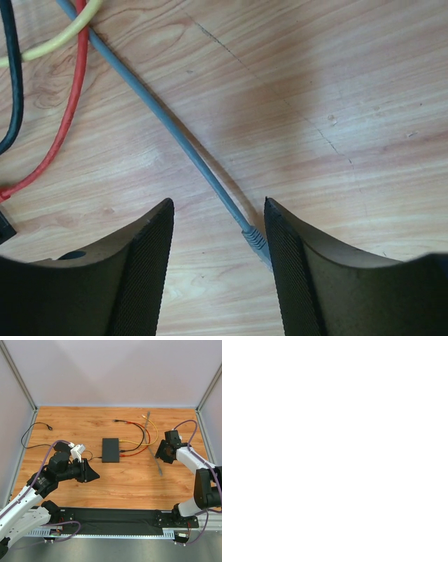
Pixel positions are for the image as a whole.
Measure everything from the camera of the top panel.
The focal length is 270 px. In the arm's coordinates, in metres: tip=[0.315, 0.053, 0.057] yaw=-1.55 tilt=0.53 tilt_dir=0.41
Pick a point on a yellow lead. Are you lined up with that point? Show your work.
Yellow lead: pixel (49, 43)
Where the gripper would land: (232, 174)
Error right in the picture ≈ -0.111 m
Error up in the picture ≈ 0.084 m
Picture right, in the arm's axes = (cos(yaw), sin(yaw)) = (cos(-1.55), sin(-1.55)) = (0.021, -1.000)
Picture up, in the arm's axes = (-sin(yaw), cos(yaw)) = (1.000, 0.021)
Move = error right × picture right + error up × picture up = -0.111 × (0.021, -1.000) + 0.084 × (1.000, 0.021) = (0.082, 0.113) m
Target = tip + move = (0.315, 0.053) + (0.082, 0.113) = (0.397, 0.166) m
Length of the move = √(0.082² + 0.113²) = 0.140 m
Lined up (within 0.02 m)? 0.140 ≥ 0.02, so no
